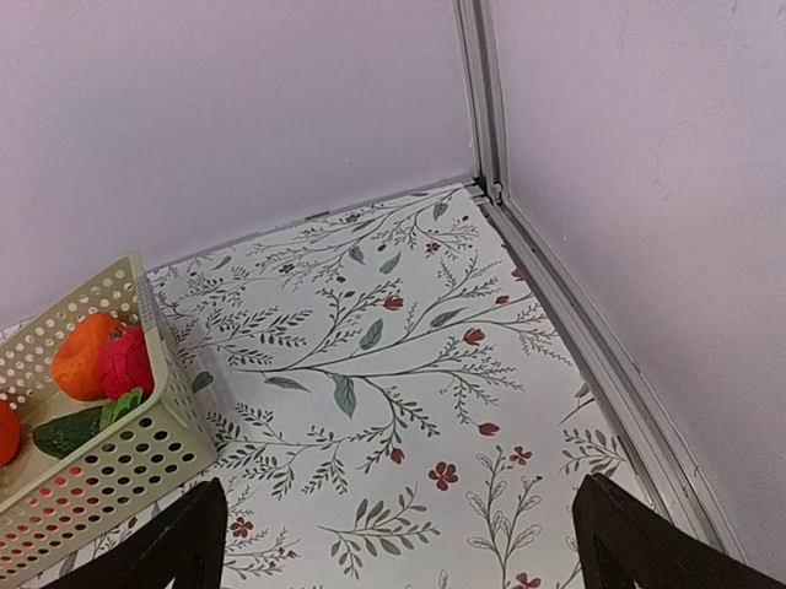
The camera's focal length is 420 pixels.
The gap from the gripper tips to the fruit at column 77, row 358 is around 12.6 inches.
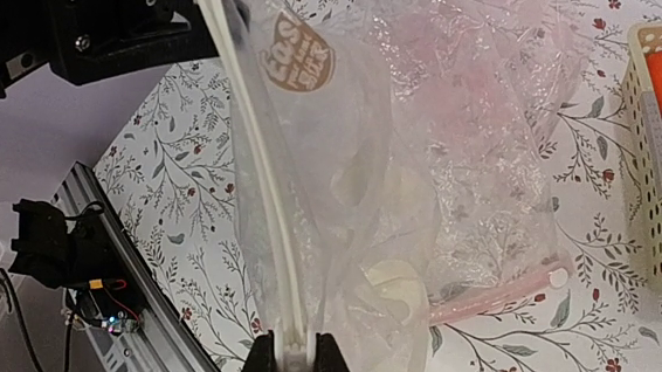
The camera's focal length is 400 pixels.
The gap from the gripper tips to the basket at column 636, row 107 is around 13.3 inches.
